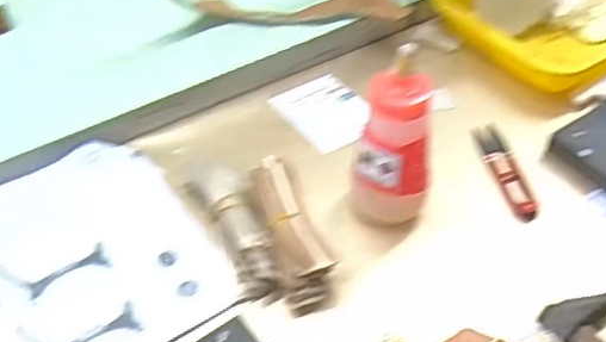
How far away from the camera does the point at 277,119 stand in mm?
648

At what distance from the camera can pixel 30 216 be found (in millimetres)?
563

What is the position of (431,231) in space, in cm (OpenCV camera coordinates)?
(10.7, 5.1, 55.9)

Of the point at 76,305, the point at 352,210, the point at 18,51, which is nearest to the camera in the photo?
the point at 76,305

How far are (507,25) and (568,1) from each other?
6.9cm

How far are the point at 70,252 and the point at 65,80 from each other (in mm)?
216

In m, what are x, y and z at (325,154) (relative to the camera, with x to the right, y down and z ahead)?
(0.021, -0.016, 0.625)

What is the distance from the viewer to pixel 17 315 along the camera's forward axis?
49.9cm

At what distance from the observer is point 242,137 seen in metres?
0.633

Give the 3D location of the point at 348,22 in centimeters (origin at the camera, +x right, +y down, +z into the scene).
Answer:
(5.0, -16.1, 72.4)

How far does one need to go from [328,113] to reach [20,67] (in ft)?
1.023

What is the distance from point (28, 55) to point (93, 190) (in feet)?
0.657

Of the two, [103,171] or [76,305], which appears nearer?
[76,305]

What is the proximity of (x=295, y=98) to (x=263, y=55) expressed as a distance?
2.46 inches

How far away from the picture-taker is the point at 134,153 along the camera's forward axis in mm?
605

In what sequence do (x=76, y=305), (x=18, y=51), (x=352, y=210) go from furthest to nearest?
(x=18, y=51), (x=352, y=210), (x=76, y=305)

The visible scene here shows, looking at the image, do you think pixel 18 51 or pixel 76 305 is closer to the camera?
pixel 76 305

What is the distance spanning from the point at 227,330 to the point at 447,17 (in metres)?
0.443

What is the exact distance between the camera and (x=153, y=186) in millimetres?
586

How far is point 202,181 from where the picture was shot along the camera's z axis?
569 mm

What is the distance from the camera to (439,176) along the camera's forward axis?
0.602 metres

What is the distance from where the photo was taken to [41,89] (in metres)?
0.670
